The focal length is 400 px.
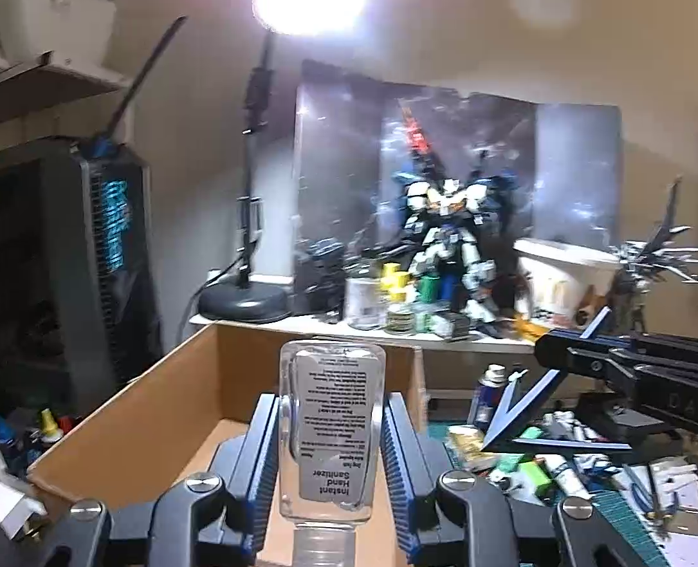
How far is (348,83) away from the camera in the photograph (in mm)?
582

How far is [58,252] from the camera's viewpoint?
1.386 ft

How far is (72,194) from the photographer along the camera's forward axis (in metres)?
0.409

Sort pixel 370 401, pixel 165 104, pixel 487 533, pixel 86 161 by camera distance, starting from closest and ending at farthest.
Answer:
pixel 487 533, pixel 370 401, pixel 86 161, pixel 165 104

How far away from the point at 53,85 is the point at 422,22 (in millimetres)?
631

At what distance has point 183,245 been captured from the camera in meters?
0.676

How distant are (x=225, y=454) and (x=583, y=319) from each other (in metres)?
0.541

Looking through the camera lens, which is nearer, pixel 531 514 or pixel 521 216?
pixel 531 514

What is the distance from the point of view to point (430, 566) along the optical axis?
0.210 ft

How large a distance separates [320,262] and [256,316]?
11.7 centimetres

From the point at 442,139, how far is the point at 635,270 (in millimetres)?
384

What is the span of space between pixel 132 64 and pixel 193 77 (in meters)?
0.138

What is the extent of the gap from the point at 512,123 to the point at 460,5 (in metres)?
0.246

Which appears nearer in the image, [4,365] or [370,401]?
[370,401]

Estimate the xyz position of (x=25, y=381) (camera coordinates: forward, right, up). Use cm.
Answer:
(48.7, -54.0, -15.5)

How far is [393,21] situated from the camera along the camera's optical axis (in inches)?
23.38

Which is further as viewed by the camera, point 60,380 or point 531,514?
point 60,380

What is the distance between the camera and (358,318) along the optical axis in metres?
0.548

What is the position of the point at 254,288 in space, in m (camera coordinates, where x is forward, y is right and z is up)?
(0.611, -0.148, -0.006)

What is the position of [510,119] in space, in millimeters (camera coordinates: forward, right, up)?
(625, 288, 294)

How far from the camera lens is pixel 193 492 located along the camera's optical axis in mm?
70

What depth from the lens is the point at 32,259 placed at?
0.425 metres

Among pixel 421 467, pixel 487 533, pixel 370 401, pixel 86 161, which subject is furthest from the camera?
pixel 86 161
